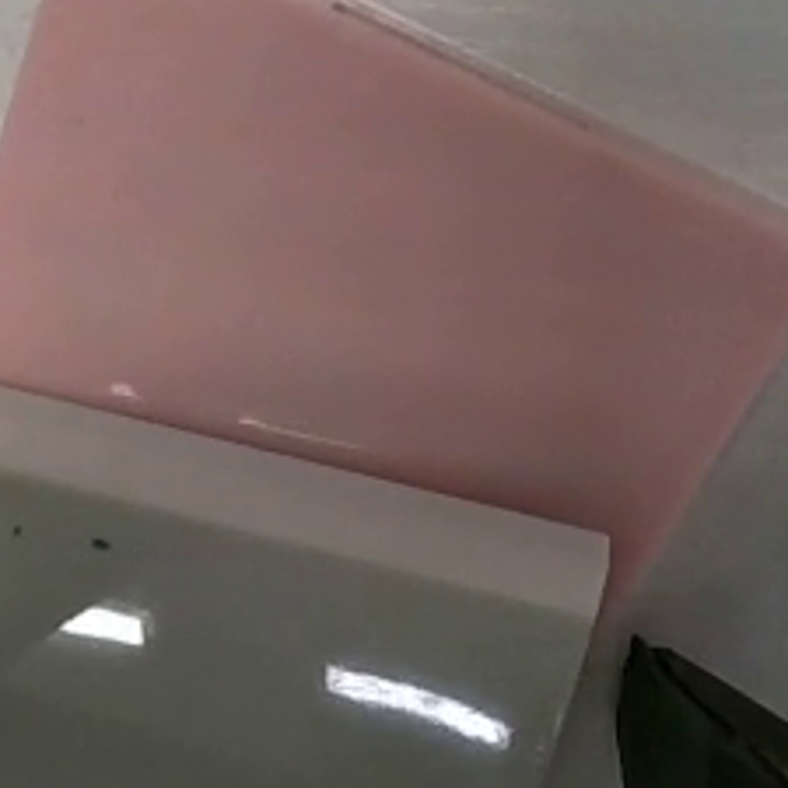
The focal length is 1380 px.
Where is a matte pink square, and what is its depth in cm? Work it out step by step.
Position in the image: (274, 225)
Edges: (4, 123), (761, 379)
Size in the image = √((761 - 4)² + (379 - 123)²) = 799 px
Physical size ≈ 7.8 cm
Distance = focal length · physical size / size in the image = 1380 · 7.8 / 799 = 13.5 cm
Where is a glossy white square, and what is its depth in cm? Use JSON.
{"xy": [232, 698], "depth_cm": 14.7}
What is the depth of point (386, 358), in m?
0.137
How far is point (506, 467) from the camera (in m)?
0.139
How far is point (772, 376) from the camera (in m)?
0.131
